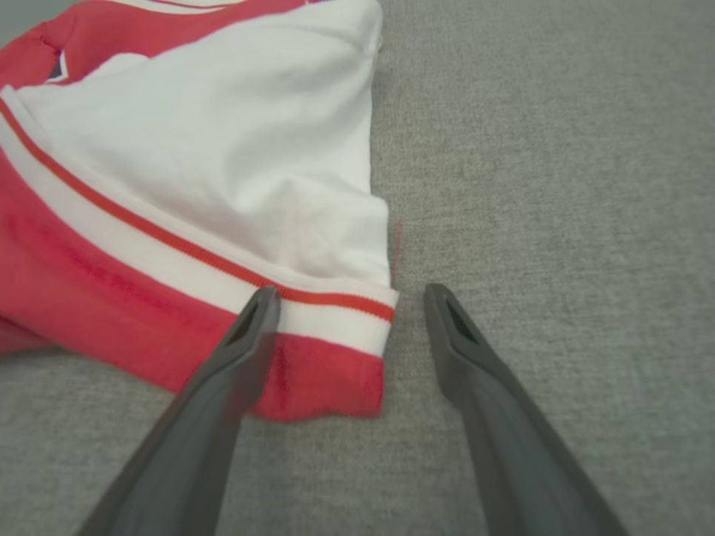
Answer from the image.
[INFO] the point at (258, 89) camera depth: 11.2 centimeters
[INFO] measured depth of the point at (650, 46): 14.8 centimeters
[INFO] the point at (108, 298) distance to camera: 10.2 centimeters
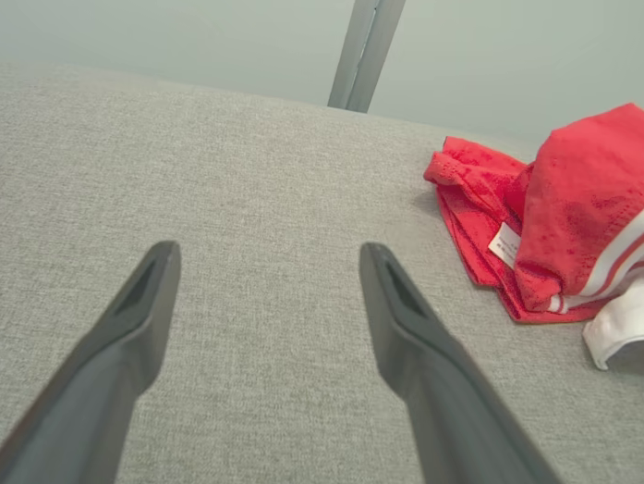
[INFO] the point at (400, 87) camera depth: 76.7 centimeters
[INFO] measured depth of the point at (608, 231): 24.2 centimeters
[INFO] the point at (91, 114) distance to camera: 31.4 centimeters
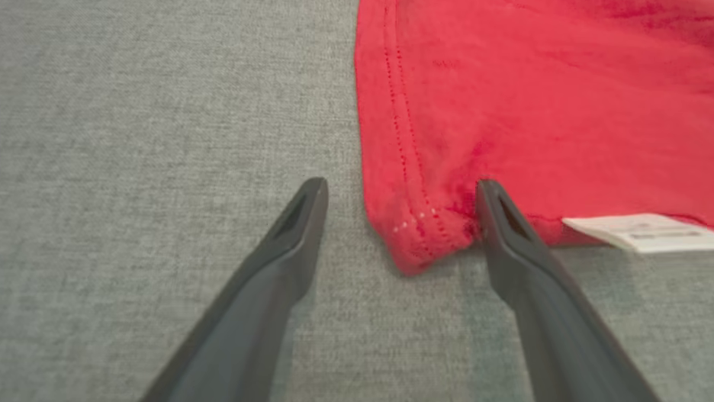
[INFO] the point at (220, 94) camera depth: 13.1 centimeters
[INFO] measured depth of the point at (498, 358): 9.5 centimeters
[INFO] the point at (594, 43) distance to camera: 15.4 centimeters
